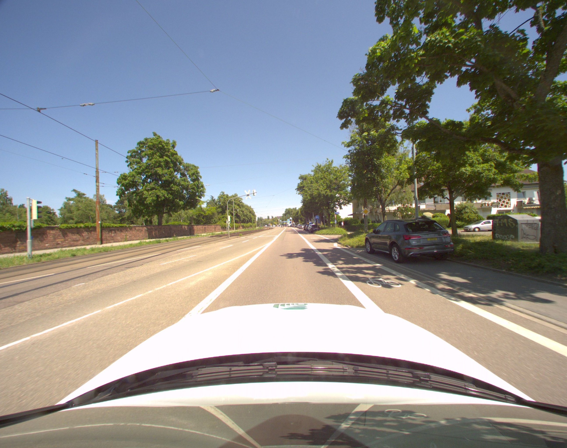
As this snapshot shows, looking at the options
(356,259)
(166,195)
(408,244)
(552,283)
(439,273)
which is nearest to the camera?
(552,283)

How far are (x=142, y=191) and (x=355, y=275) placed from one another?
32.7 m

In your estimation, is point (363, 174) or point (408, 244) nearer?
point (408, 244)

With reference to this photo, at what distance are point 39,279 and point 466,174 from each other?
73.4 ft

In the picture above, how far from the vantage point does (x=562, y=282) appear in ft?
15.4

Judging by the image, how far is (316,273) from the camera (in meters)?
6.66

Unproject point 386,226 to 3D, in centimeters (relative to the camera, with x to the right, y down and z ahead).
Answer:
(433, 16, 924)

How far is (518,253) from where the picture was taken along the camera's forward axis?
6404mm

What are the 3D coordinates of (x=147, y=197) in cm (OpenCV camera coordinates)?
(-1889, -339, 2868)

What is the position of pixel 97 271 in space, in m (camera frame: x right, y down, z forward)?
(-7.65, 1.93, 8.53)

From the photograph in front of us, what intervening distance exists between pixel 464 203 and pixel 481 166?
2277 cm

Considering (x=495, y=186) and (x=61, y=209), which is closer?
(x=495, y=186)

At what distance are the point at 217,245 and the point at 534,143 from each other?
1806 centimetres

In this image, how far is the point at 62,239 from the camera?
62.6 ft

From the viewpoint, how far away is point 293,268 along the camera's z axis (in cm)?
748

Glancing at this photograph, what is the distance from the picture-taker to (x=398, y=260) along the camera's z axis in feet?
26.1

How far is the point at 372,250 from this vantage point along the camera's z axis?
10732 millimetres

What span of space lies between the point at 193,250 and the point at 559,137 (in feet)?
54.8

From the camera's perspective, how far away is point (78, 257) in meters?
13.3

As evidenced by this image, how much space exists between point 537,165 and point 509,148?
3.16 ft

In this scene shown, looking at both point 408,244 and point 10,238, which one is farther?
point 10,238

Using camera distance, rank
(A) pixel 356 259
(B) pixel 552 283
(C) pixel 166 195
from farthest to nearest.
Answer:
(C) pixel 166 195 → (A) pixel 356 259 → (B) pixel 552 283

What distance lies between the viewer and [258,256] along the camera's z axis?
10362 mm
